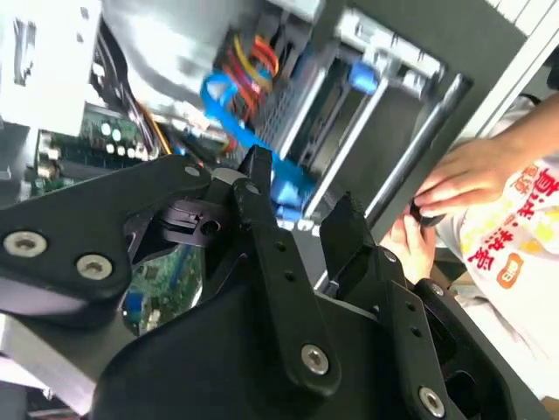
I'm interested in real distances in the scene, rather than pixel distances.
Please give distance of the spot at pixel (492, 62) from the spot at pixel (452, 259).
About 2281 millimeters.
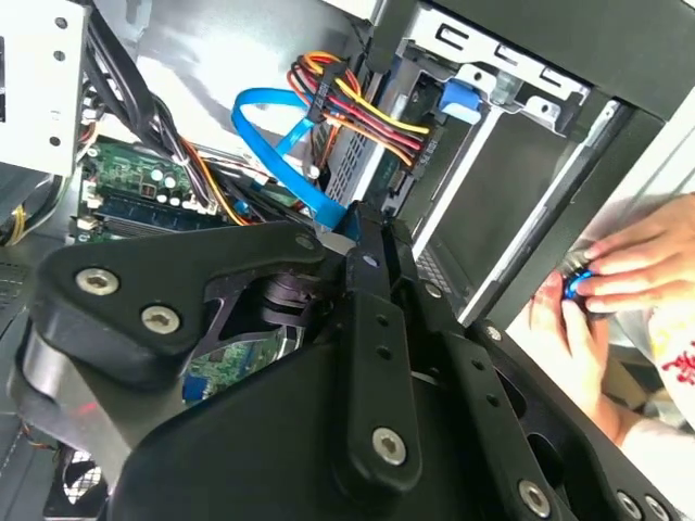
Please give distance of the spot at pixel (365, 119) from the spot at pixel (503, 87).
About 60 millimeters.
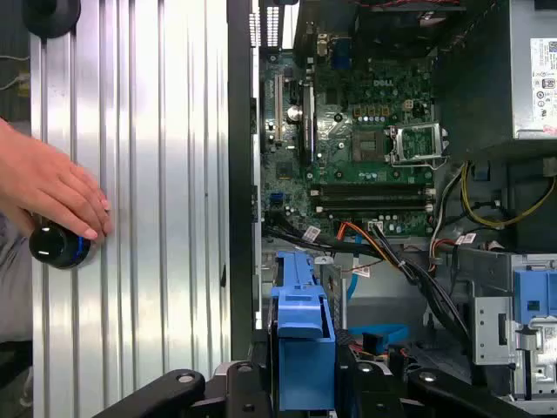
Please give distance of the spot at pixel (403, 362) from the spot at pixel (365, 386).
About 212 millimeters.
